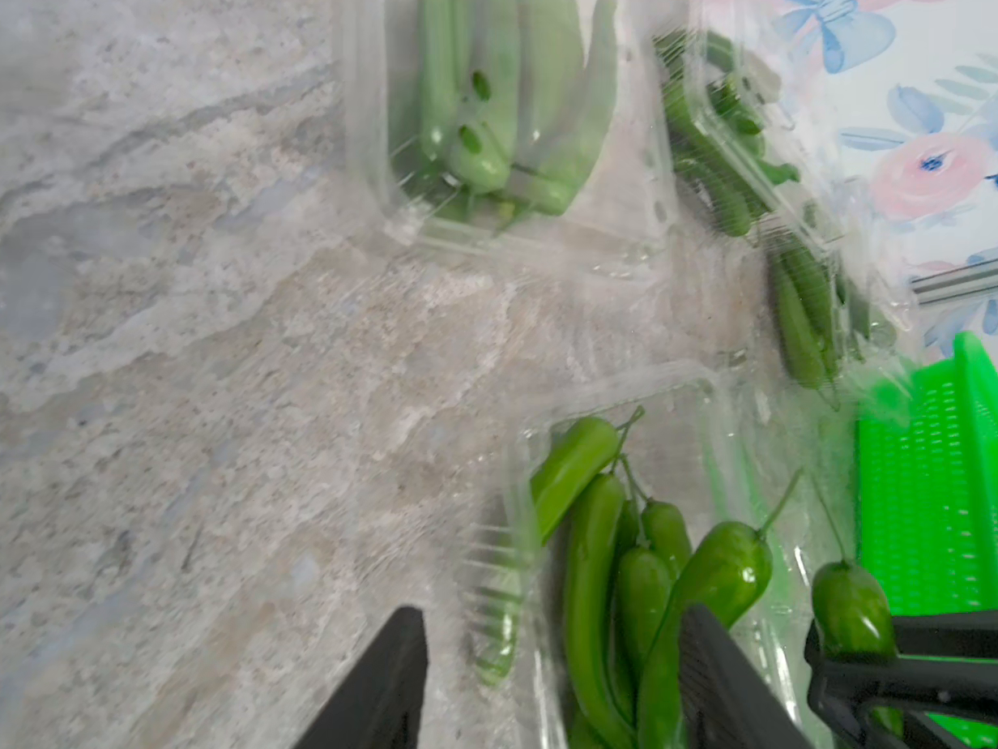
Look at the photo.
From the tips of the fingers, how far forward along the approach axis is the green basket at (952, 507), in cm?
Roughly 23.2 cm
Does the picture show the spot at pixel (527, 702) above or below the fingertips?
Below
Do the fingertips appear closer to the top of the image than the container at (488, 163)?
No
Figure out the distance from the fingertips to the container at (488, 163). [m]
Roughly 0.104 m
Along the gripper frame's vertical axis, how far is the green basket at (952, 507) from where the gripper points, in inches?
8.2 in down
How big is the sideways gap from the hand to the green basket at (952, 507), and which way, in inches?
11.5 in right
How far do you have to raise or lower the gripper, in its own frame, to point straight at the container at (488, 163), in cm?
5.6 cm up
